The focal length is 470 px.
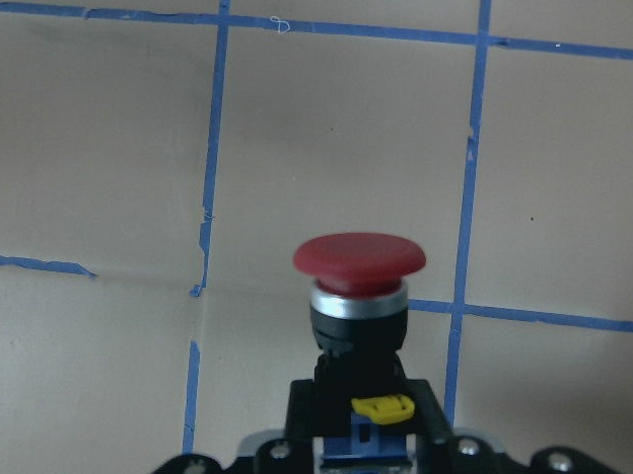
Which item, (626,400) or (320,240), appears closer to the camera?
(320,240)

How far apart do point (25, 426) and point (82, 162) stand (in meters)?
0.26

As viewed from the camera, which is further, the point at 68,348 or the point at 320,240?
the point at 68,348

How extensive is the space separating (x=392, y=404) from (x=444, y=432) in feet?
0.06

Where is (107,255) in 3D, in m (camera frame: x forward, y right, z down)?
(0.443, -0.196, 0.018)

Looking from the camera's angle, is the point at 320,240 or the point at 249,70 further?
the point at 249,70

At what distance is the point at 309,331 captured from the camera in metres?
0.43

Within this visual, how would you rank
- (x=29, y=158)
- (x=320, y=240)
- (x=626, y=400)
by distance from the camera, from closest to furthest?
(x=320, y=240) → (x=626, y=400) → (x=29, y=158)

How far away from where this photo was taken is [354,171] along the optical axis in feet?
1.41

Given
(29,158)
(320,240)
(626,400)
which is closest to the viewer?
(320,240)

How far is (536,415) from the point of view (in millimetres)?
423

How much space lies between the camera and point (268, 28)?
0.43 metres

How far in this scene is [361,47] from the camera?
431mm

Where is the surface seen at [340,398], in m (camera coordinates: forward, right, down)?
(0.140, 0.007, 0.048)

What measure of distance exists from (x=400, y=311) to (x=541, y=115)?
14.04 inches

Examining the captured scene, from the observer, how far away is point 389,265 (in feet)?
0.43

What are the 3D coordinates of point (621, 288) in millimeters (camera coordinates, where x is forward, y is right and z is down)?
(418, 275, 46)

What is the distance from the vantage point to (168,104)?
17.31 inches

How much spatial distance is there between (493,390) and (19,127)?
505mm

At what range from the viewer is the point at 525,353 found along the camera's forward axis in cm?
42.3

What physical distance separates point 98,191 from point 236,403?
0.776 ft

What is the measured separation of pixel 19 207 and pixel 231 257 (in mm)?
208

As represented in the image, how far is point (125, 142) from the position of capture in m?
0.44
